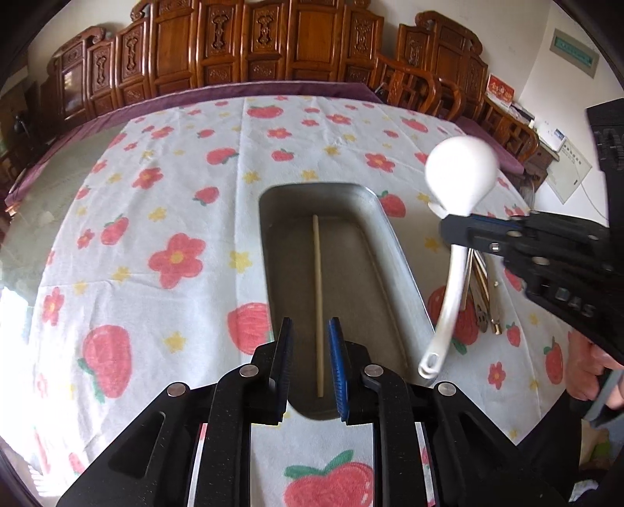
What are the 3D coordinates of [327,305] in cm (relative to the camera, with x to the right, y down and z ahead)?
(1.5, 3.8, 22.6)

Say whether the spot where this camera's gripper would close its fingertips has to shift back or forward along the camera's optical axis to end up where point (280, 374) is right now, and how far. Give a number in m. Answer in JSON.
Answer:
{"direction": "back", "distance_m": 0.051}

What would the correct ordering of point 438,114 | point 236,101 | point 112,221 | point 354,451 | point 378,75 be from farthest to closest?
1. point 378,75
2. point 438,114
3. point 236,101
4. point 112,221
5. point 354,451

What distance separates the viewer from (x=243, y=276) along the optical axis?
0.764 ft

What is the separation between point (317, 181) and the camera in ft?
1.06

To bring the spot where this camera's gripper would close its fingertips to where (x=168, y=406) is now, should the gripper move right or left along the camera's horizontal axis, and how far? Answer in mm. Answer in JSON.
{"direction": "left", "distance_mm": 45}

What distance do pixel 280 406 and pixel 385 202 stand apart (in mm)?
304

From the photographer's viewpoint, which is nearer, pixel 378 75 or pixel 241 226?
pixel 241 226

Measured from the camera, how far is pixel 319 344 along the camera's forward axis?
20.6cm

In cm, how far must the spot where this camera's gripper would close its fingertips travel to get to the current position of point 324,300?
9.9

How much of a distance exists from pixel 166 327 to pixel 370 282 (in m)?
0.21

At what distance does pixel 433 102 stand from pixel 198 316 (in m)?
0.91

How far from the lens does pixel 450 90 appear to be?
628mm

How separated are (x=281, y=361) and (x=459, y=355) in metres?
0.22

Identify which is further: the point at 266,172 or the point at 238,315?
the point at 266,172

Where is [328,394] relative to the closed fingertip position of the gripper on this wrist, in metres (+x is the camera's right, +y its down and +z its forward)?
(0.015, 0.074, 0.051)

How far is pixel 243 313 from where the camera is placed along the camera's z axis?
0.699 feet

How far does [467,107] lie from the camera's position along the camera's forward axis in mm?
1067

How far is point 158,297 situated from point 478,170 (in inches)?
11.44

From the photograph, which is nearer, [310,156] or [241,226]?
[241,226]

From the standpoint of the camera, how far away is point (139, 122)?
0.41m

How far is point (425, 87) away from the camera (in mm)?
651

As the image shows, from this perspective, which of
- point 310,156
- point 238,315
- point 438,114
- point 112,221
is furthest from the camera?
point 438,114

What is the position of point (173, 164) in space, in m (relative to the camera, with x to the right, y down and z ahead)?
(-0.224, -0.163, 0.317)

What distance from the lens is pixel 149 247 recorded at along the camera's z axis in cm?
23.5

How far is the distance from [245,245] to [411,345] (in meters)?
0.20

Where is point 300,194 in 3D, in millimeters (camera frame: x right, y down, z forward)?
(-11, -73, 242)
